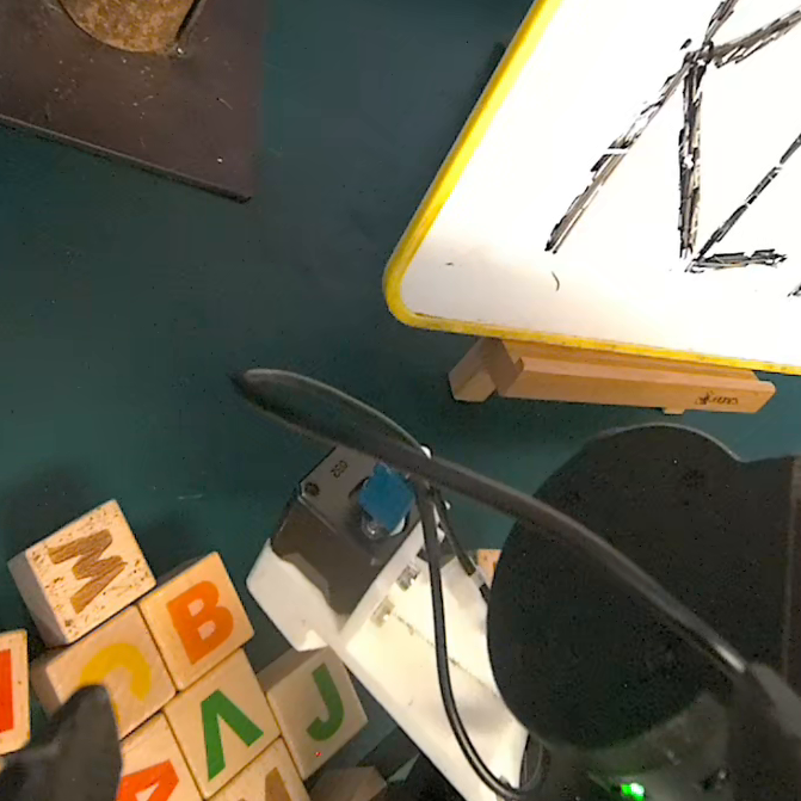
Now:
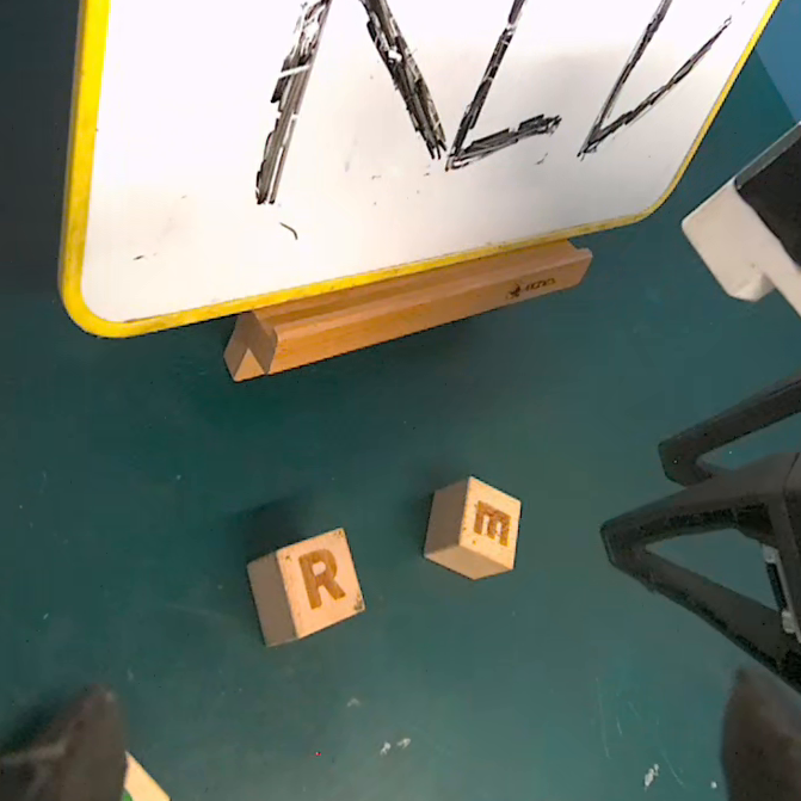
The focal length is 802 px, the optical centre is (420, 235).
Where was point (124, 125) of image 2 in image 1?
[490, 156]
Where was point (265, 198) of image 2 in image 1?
[551, 247]
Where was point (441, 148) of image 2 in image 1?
[689, 251]
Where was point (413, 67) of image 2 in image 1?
[697, 176]
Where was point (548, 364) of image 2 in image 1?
hidden
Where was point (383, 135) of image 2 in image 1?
[653, 225]
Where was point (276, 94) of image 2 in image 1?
[595, 166]
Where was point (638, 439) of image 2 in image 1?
hidden
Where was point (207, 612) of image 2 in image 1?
hidden
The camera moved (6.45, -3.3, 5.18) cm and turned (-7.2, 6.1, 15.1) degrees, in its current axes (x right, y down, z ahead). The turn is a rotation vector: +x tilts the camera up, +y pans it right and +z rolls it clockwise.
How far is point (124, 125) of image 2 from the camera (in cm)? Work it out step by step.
Match in image 1: (490, 156)
Lens distortion: small
Corrected for the turn = (490, 156) rotated by (7.2, -6.1, -15.1) degrees = (369, 49)
Disparity in x = 369 − 124 = 245 px
Pixels from centre = 369 − 420 = -51 px
Depth = (focal length × move right − pixels from centre × move ahead) / disparity = (802 × 6.45 − (-51) × 5.18) / 245 = (5172.9 − (-264.18)) / 245 = 5437.08 / 245 = 22.2 cm
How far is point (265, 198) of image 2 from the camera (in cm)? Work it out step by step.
Match in image 1: (551, 247)
Lens distortion: small
Corrected for the turn = (551, 247) rotated by (7.2, -6.1, -15.1) degrees = (451, 124)
Disparity in x = 451 − 265 = 186 px
Pixels from centre = 451 − 420 = 31 px
Depth = (focal length × move right − pixels from centre × move ahead) / disparity = (802 × 6.45 − 31 × 5.18) / 186 = (5172.9 − 160.58) / 186 = 5012.32 / 186 = 26.9 cm
